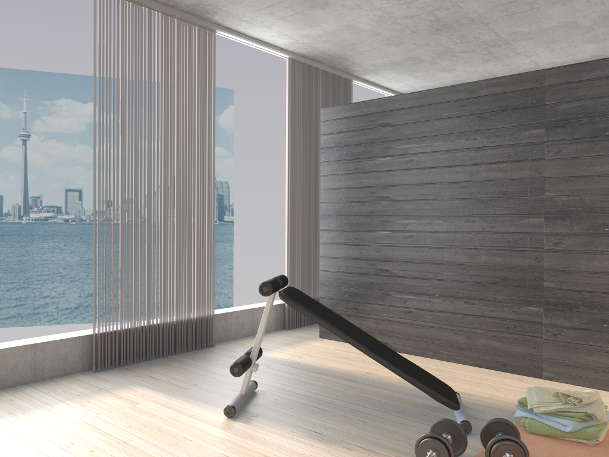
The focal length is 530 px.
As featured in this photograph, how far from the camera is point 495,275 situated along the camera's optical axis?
386cm

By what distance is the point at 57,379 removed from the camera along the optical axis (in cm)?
357

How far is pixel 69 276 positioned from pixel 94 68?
30.2 m

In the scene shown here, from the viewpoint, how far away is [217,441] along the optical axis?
2.58m

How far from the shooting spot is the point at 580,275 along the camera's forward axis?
3.49 m

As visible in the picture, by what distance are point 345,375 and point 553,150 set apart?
2.11m

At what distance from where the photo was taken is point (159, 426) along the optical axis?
9.07 ft

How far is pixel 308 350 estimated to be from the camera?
14.6 ft

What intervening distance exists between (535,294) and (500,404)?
3.00 feet

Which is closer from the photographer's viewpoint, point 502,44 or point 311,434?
point 311,434

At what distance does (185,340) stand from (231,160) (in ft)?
100

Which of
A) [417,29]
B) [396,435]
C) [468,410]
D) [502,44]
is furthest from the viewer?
[502,44]

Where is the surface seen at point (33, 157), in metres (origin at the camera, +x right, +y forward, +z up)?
(-15.57, 30.31, 4.05)

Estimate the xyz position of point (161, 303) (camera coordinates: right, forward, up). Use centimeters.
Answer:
(-113, 415, -59)

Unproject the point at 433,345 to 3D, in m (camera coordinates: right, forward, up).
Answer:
(1.03, 4.18, -0.93)

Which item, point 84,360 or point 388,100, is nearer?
point 84,360

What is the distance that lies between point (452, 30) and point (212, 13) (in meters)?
2.06

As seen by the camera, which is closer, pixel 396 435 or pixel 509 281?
pixel 396 435

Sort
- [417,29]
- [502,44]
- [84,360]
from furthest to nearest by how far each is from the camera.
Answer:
[502,44] → [417,29] → [84,360]

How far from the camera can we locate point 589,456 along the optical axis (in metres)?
2.42

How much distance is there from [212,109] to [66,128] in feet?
97.7

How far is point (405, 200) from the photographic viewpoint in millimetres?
4349

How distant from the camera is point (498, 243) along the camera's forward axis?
3.84 metres
